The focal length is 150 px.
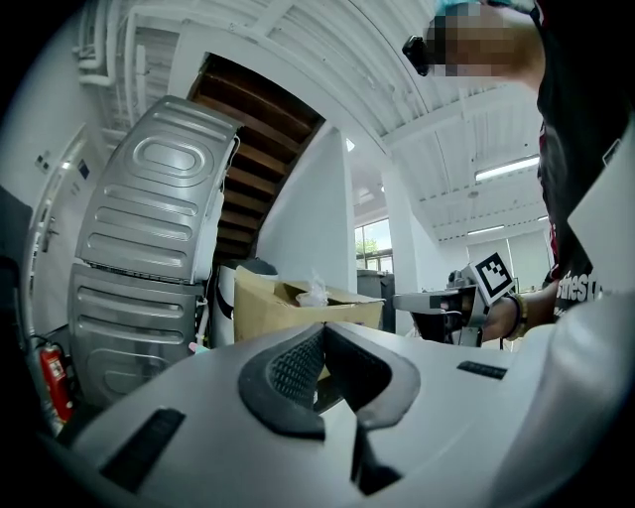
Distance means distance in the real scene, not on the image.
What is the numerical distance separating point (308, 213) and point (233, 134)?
35.31 inches

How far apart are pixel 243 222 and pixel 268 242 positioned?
0.423 metres

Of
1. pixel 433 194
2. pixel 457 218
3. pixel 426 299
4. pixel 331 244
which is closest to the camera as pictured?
pixel 426 299

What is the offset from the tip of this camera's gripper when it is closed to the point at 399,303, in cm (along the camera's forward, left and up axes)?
(9.8, -11.5, -2.6)

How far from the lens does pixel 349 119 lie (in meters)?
1.105

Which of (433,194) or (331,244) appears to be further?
(433,194)

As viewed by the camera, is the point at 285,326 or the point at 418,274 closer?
the point at 285,326

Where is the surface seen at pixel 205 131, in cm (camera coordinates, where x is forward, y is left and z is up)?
(47.4, 51.8, 55.1)

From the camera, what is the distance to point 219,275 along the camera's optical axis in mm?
1129

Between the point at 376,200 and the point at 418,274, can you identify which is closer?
the point at 418,274

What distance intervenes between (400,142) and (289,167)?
1310 millimetres

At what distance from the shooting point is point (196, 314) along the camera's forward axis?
0.442m

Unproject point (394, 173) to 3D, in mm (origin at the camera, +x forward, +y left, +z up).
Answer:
(1622, -932, 974)

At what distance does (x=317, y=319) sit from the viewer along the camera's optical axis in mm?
431

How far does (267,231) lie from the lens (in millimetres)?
2101

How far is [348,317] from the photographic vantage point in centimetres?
51.4

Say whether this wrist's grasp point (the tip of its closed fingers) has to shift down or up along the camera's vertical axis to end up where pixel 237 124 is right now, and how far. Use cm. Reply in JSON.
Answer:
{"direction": "up", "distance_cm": 71.8}

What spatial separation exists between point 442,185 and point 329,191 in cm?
239.3

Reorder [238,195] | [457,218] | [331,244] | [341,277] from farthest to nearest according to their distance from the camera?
[457,218] > [238,195] > [331,244] > [341,277]

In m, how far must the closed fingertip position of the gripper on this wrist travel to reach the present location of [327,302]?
0.538

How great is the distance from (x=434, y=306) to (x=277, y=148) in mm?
1729

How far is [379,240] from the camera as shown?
367.8 centimetres

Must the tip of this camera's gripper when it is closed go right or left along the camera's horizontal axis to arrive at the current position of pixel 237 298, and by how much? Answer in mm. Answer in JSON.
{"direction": "left", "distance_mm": 370}

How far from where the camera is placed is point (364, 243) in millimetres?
3900

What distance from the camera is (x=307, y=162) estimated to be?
1599 mm

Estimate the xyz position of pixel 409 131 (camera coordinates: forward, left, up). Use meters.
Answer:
(1.239, -0.993, 1.328)

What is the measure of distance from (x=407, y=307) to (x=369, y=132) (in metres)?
1.677
